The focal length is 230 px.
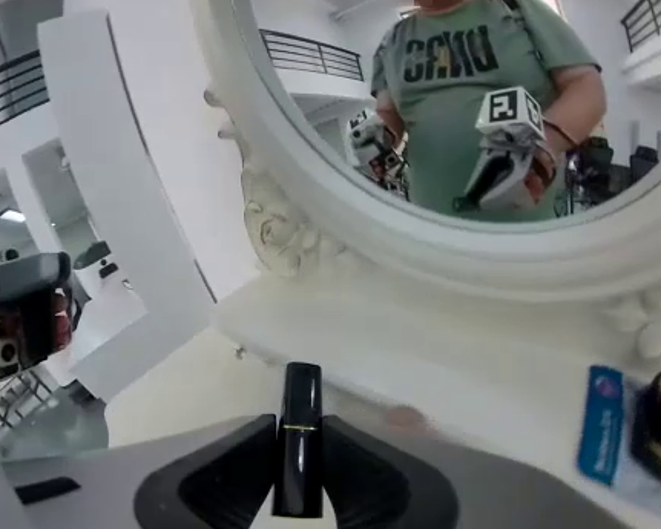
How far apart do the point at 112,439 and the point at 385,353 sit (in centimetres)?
46.6

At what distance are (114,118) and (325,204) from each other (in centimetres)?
85.1

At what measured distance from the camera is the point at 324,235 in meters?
0.290

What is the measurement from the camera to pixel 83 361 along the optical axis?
46.6 cm

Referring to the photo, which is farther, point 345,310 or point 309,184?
point 345,310

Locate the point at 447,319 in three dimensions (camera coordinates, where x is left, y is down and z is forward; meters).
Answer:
(-0.126, 0.055, 0.234)

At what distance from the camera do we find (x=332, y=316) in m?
0.289

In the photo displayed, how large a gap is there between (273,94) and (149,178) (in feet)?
2.209

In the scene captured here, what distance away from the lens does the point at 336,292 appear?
0.328 metres

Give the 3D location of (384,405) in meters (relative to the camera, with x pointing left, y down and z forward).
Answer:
(-0.048, 0.115, 0.170)

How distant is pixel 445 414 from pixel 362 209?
19.6 cm

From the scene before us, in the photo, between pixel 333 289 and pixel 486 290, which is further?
pixel 333 289

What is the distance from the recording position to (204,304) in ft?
2.722

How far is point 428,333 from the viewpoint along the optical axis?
0.232 metres

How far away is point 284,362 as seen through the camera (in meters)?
0.234

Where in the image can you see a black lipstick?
(298, 396)

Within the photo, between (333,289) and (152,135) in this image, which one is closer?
(333,289)

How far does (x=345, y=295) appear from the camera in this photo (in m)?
0.318
